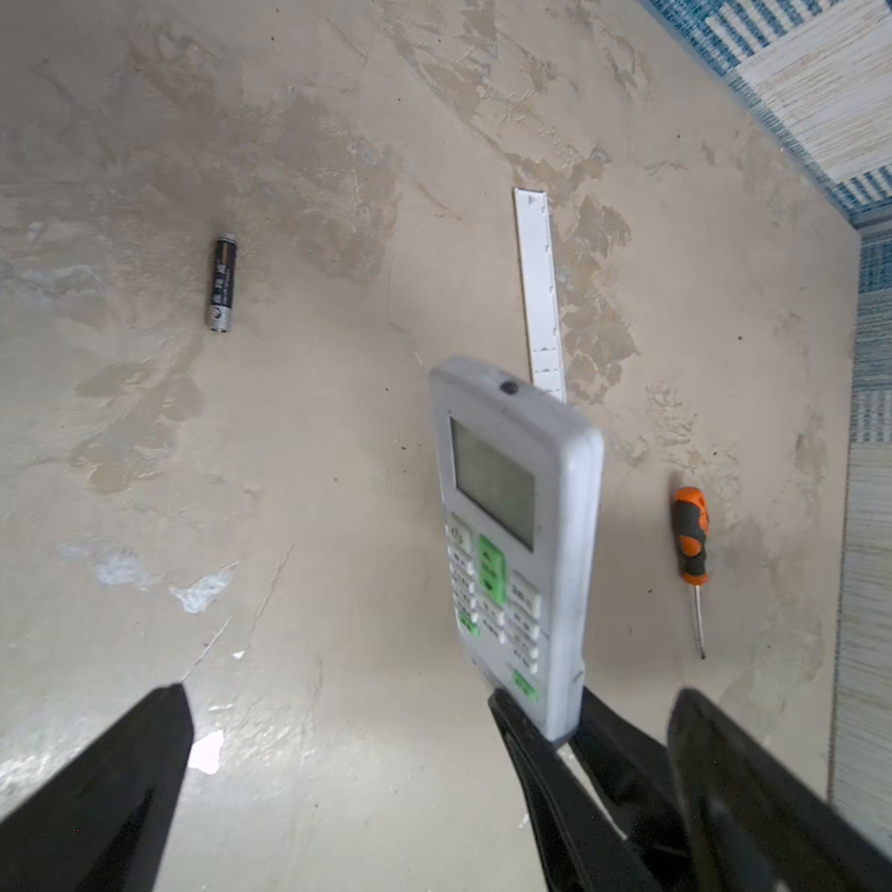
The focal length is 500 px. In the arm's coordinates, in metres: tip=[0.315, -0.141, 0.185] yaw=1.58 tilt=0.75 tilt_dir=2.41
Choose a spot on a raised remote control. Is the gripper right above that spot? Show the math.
Raised remote control: pixel (516, 532)
Where the gripper would land: (226, 567)
Gap right in the image ~ 0.044 m
Gap up in the image ~ 0.028 m
Image right, in the arm's axes = (cos(yaw), sin(yaw)) = (cos(1.58), sin(1.58)) = (-0.009, 1.000)
Image up, in the arm's axes = (-sin(yaw), cos(yaw)) = (-1.000, -0.009)
Move = gap right * image right + gap up * image up = 0.044 * (-0.009, 1.000) + 0.028 * (-1.000, -0.009) = (-0.028, 0.044) m
Goal = tip + move = (0.315, -0.141) + (-0.028, 0.044) = (0.287, -0.097) m
Distance to move = sqrt((-0.028)**2 + 0.044**2) = 0.052 m
Lined up (within 0.02 m)? 0.052 >= 0.02, so no
